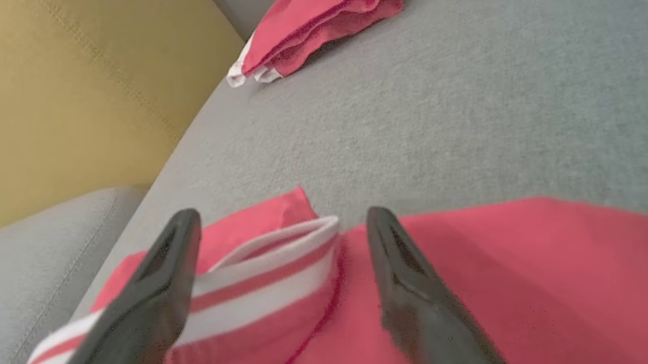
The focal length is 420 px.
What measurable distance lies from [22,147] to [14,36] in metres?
0.24

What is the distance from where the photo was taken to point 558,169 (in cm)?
15.9

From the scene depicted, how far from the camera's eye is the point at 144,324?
0.07 meters

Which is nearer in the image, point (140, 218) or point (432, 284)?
point (432, 284)

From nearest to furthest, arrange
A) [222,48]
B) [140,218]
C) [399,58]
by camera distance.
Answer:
[399,58] < [140,218] < [222,48]

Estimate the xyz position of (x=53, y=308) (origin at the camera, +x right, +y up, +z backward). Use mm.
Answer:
(-309, -145, -442)

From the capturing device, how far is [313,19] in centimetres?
31.0

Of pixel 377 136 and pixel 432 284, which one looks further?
pixel 377 136

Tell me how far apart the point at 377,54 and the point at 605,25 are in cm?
12.9

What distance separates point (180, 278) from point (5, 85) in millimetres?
668

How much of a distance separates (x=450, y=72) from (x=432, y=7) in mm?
93

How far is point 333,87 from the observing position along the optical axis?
0.29 metres

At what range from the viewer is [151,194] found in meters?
0.37

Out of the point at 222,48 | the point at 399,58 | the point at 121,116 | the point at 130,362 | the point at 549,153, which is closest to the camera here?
the point at 130,362

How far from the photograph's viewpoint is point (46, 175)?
2.316ft

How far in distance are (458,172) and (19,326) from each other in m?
0.49

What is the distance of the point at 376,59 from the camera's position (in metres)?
0.29

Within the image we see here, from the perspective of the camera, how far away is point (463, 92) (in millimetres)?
214

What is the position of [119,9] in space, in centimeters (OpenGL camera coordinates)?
(-27.5, 23.4, -53.6)

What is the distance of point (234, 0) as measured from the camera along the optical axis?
0.74 metres

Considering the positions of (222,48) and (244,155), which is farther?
(222,48)

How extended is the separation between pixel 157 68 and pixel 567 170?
549 mm

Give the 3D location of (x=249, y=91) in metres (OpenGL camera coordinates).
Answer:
(-0.071, 0.086, -0.391)
